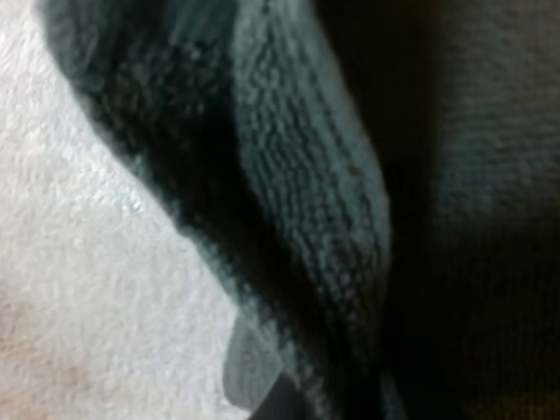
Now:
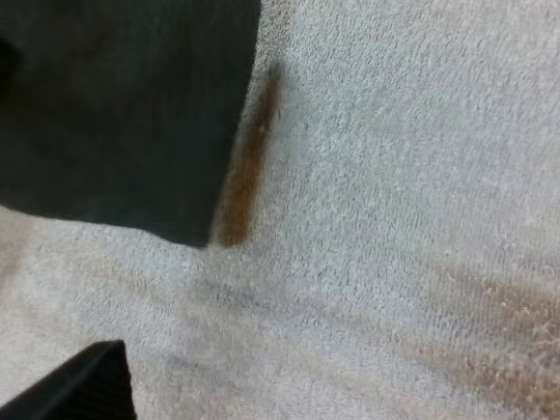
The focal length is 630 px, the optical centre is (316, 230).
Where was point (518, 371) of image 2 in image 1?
out of view
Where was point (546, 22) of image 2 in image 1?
out of view
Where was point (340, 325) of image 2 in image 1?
out of view
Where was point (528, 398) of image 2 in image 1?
out of view
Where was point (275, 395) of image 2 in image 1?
out of view
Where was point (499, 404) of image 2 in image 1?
out of view
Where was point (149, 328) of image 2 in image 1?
out of view
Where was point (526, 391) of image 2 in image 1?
out of view
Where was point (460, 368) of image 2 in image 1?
out of view
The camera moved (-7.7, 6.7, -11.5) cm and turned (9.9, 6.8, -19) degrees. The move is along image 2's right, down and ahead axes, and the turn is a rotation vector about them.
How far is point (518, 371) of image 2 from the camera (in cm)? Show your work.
Match in image 1: out of view, so can't triangulate
Estimated depth ≈ 27.8 cm
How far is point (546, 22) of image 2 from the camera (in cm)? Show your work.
Match in image 1: out of view, so can't triangulate
Estimated depth ≈ 29.6 cm
